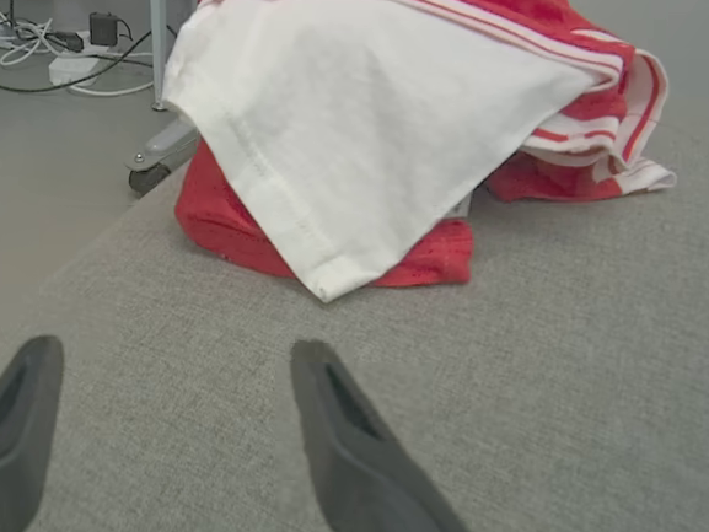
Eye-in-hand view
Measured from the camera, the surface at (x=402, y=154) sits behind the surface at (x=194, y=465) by 63 millimeters.
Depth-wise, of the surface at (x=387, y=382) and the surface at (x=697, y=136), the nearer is the surface at (x=387, y=382).
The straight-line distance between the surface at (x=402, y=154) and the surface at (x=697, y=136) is 213 millimeters.
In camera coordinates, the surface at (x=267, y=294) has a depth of 229 millimeters.
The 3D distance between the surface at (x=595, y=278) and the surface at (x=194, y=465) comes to 168 millimeters.
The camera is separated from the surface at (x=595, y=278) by 257 millimeters.
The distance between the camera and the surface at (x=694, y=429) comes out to 207 millimeters.
